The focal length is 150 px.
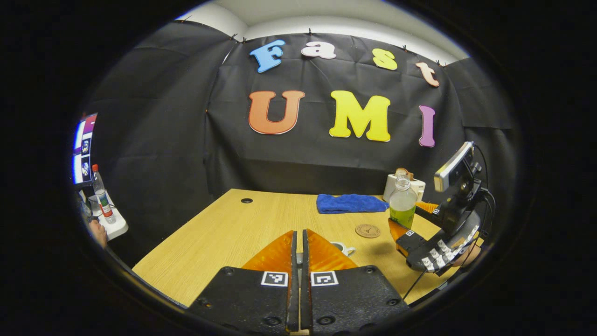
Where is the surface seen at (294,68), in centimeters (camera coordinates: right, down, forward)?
(-2.7, -68.8, 69.4)

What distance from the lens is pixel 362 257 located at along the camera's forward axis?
0.913ft

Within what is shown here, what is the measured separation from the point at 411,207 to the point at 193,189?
903 millimetres

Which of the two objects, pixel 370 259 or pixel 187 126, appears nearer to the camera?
pixel 370 259

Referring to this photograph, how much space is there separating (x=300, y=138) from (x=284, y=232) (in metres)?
0.50

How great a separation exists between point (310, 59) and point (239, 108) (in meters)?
0.57

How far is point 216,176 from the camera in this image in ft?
2.53

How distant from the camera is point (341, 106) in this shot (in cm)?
68.0

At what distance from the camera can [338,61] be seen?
0.65 meters

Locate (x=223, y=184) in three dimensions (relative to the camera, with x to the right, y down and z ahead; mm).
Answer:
(-436, 99, 780)

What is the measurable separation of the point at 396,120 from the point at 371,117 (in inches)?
6.19

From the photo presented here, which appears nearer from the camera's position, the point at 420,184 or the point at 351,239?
the point at 351,239

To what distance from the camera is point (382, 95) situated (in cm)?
64.0

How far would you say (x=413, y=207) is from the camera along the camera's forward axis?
19.9cm

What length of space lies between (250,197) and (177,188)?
40.7 cm

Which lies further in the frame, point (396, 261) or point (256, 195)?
point (256, 195)

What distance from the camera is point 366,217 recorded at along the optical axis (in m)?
0.51

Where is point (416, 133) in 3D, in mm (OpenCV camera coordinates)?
(692, -242, 635)

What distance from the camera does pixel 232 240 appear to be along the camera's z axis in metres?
0.32

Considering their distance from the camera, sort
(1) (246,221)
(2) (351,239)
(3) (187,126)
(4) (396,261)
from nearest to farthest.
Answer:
(4) (396,261), (2) (351,239), (1) (246,221), (3) (187,126)

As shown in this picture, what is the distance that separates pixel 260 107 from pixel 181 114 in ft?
1.47

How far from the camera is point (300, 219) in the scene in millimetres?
487

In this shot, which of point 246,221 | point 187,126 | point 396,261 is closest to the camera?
point 396,261
